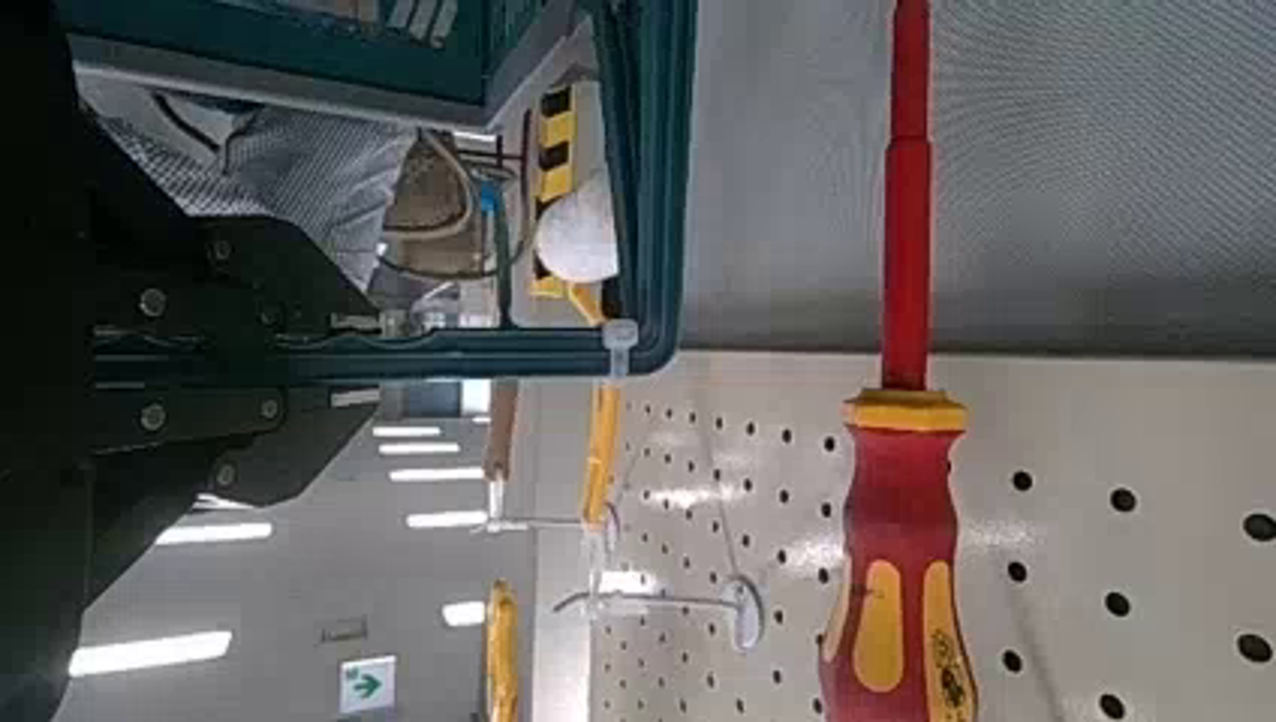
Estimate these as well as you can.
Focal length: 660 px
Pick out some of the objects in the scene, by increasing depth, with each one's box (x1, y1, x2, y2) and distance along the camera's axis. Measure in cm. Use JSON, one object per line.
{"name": "red yellow screwdriver", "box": [819, 0, 978, 722], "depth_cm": 13.3}
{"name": "white pegboard", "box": [590, 352, 1276, 722], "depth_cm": 18.2}
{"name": "yellow handled tool", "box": [569, 283, 620, 526], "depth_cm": 29.8}
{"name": "yellow handled tool", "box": [488, 581, 518, 722], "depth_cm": 45.0}
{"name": "ceiling light", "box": [69, 632, 232, 677], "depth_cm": 292.8}
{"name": "ceiling light", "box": [156, 523, 274, 545], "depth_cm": 314.7}
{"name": "ceiling light", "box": [442, 602, 488, 629], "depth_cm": 334.4}
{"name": "ceiling light", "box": [406, 511, 488, 529], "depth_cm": 350.6}
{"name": "ceiling light", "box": [388, 466, 485, 481], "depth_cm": 362.2}

